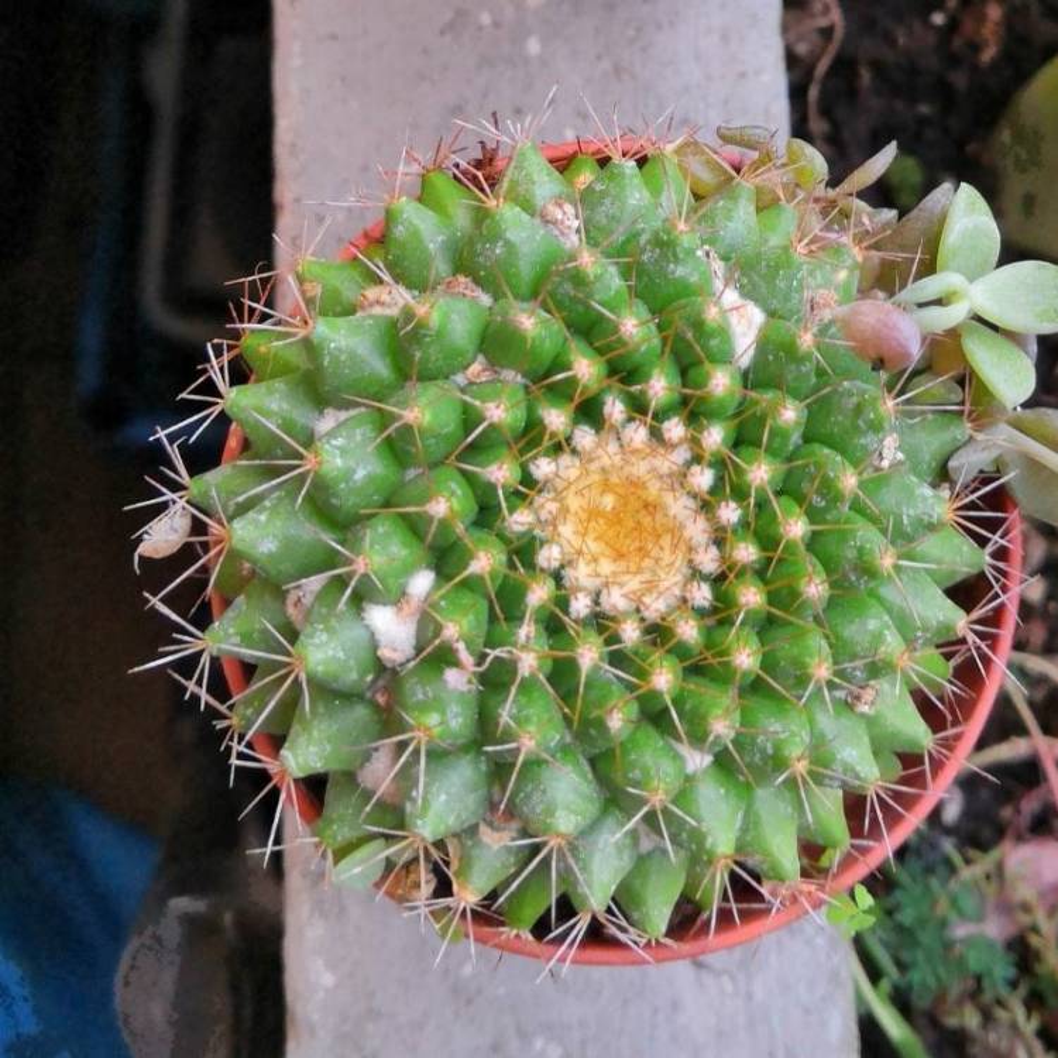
Query: please estimate depth for the terracotta pot at (876, 821)
[cm] Reply in plain English.
Result: The depth is 28.4 cm.
Query: Which is closest to the camera between the cactus crown and the leaf at (913, 240)? Reply in plain English.
Result: Closer: the cactus crown
Query: Estimate the distance from the camera to the spot at (690, 311). [cm] Reply in plain English.
Result: 23.0 cm or so.
Query: Which is farther from the spot the photo was taken from, the spot at (864, 649) or the spot at (247, 89)? Reply in plain English.
Result: It would be the spot at (247, 89).
Query: depth of the green succulent leaf at (968, 236)
[cm] Reply in plain English.
Result: Its depth is about 26.7 cm.
Query: What's the straight distance from the cactus crown at (584, 539) over to the spot at (864, 649)? [cm] Reply in plain English.
Result: About 3.9 cm, straight-line.
Query: Estimate, in the real 3D scene, the distance from the green succulent leaf at (968, 236) to the terracotta pot at (876, 821). [cm] Reply in plain English.
Result: It comes to 9.1 cm.
Query: If I'm looking through this camera, how far away is the spot at (350, 360)? [cm] Reply in plain English.
Result: It's roughly 22.8 cm from the lens.
